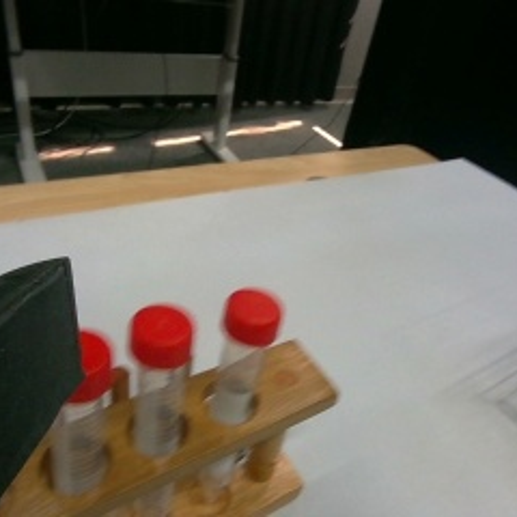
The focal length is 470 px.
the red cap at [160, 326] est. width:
0.018 metres
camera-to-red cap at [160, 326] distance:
0.149 metres
